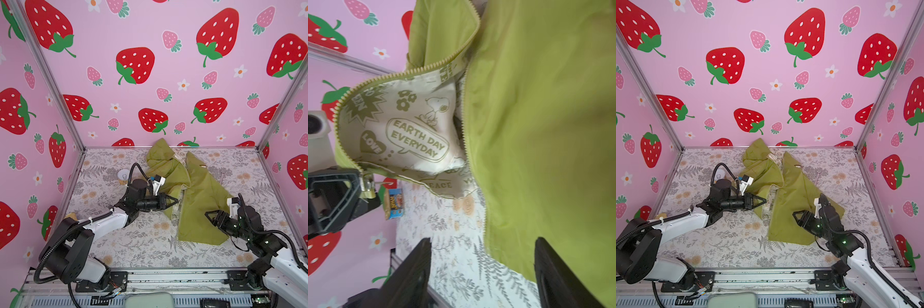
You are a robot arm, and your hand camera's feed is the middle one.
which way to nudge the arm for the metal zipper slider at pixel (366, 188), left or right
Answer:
left
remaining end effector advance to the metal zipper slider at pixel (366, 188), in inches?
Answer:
3 in
